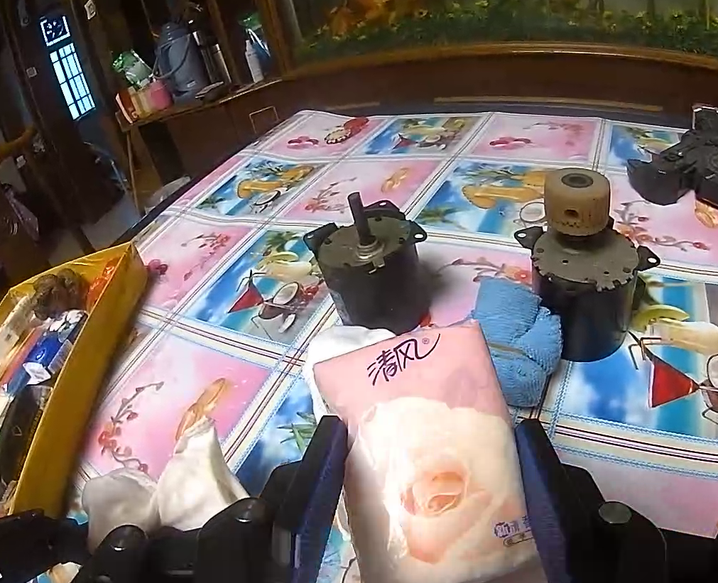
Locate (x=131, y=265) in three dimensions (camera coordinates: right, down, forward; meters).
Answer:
(-0.233, -0.029, 0.401)

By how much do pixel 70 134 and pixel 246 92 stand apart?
2.574 meters

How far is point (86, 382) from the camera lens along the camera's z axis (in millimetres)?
300

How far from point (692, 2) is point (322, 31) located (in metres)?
1.209

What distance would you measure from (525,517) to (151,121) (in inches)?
83.27

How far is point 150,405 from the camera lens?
0.945 ft

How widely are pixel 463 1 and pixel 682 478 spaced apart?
53.36 inches

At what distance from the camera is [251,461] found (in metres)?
0.230

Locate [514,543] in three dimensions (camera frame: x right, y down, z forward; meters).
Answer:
(0.039, 0.067, 0.096)

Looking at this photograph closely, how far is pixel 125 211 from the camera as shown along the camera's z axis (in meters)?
3.296

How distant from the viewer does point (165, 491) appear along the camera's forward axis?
0.563 feet

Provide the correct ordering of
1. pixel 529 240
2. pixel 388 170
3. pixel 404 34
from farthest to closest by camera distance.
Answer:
1. pixel 404 34
2. pixel 388 170
3. pixel 529 240

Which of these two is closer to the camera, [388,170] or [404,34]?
[388,170]

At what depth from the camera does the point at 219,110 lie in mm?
1528

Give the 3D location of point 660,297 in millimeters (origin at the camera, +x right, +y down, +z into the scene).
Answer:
(193, 2, 232)

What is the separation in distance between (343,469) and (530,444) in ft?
0.165

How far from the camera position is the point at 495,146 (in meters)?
0.459

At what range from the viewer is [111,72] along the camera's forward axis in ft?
5.865

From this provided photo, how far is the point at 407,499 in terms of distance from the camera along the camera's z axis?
0.105 meters

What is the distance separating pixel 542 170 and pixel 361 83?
112.2 centimetres

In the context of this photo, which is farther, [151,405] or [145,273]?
[145,273]

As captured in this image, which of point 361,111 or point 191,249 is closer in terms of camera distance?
point 191,249

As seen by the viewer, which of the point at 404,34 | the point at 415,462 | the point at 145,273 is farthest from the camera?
the point at 404,34
